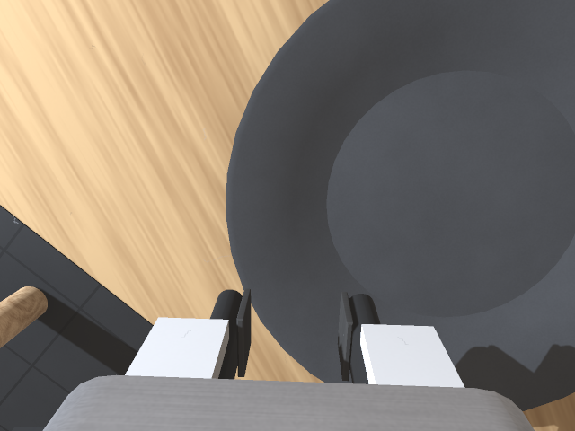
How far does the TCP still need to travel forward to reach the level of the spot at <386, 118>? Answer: around 7.0 centimetres
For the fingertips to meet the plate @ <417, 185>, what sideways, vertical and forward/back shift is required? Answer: right by 5.4 centimetres, up by 2.7 centimetres, forward by 6.8 centimetres
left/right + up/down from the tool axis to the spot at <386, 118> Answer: right by 3.9 centimetres, up by 5.7 centimetres
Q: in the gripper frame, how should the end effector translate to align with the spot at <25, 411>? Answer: left by 15.4 centimetres, down by 10.8 centimetres
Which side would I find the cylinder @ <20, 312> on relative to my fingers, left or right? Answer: left
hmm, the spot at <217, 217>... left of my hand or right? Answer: left
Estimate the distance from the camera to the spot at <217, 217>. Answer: around 21.1 centimetres
